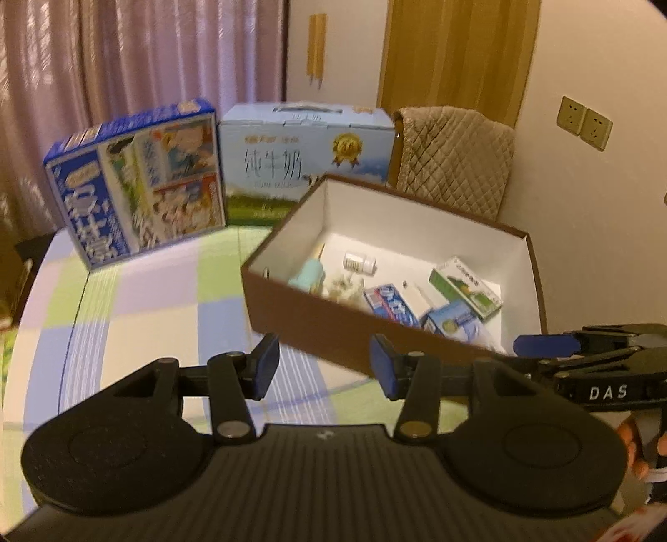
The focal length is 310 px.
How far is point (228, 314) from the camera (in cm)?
41.2
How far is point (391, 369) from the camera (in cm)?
10.4
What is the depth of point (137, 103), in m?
1.011
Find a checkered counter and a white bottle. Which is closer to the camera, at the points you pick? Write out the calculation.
Checkered counter: pixel (138, 300), depth ≈ 40.9 cm
White bottle: pixel (359, 262), depth ≈ 47.8 cm
Comparison: 40.9 < 47.8
Closer: checkered counter
